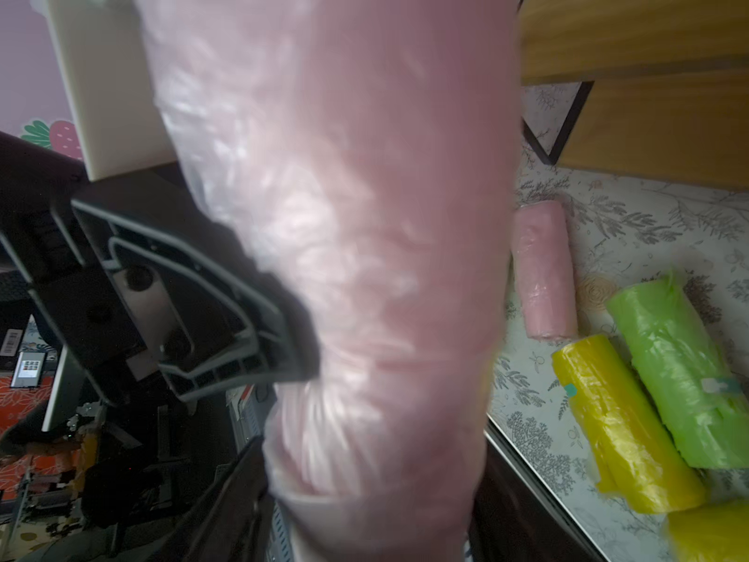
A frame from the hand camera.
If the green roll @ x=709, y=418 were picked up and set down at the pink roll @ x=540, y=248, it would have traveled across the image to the left.
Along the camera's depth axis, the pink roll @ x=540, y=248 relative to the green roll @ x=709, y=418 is farther.
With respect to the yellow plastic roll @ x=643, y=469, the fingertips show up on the left side of the frame.
